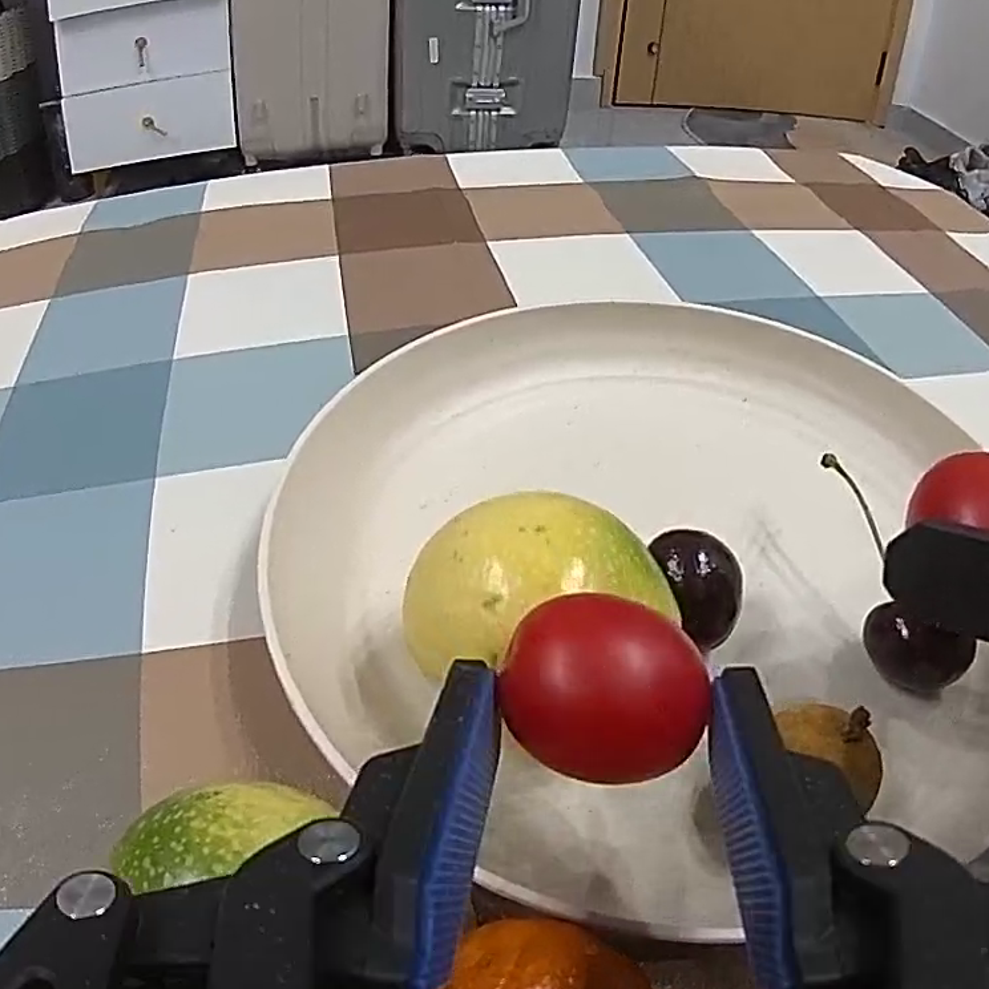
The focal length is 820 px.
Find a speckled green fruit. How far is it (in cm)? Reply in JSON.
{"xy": [503, 557], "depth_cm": 14.7}
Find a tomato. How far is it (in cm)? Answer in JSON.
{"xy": [606, 695], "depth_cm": 11.2}
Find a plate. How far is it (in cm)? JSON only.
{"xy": [665, 414], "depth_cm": 25.3}
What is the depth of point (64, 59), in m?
1.11
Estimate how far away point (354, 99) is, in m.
1.38
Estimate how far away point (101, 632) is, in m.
0.18
